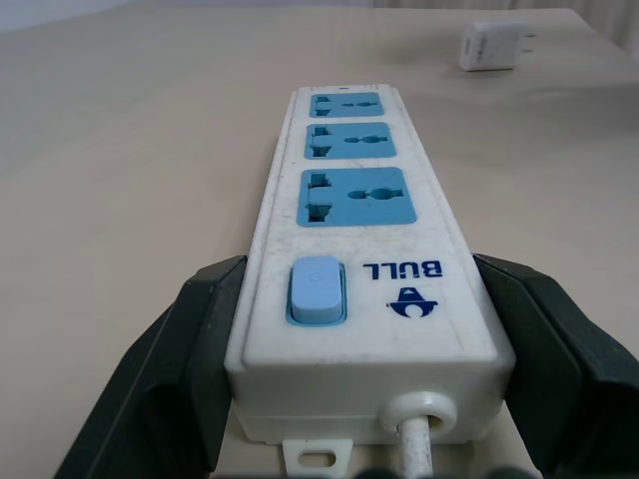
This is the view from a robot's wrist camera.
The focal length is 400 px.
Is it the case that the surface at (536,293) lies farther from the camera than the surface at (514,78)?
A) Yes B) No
B
